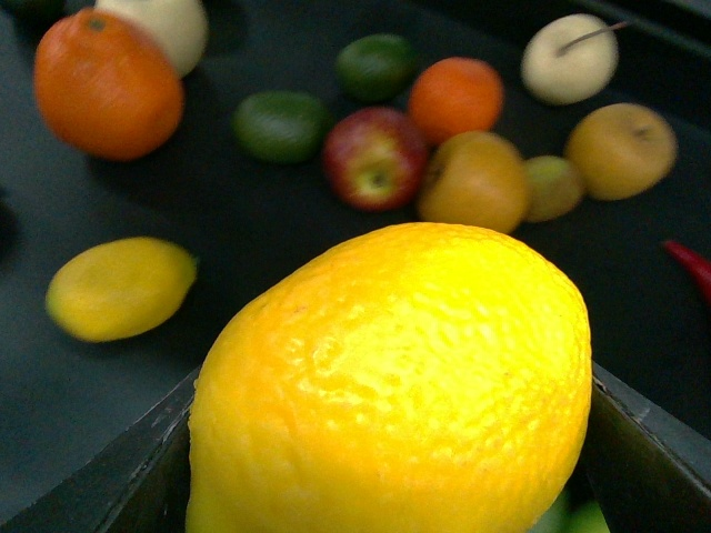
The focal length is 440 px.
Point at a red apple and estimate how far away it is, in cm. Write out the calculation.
Position in the image: (377, 159)
Endpoints: (327, 176), (424, 143)
Size in pixels = sqrt((424 - 327)**2 + (176 - 143)**2) = 102 px
Physical size ~ 7.7 cm
Distance = focal length * physical size / size in pixels = 440 * 7.7 / 102 = 33.2 cm
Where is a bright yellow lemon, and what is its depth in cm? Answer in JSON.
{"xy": [400, 379], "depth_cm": 6.2}
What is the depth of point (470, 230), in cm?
8.2
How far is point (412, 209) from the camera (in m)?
0.37
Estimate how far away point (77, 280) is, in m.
0.24
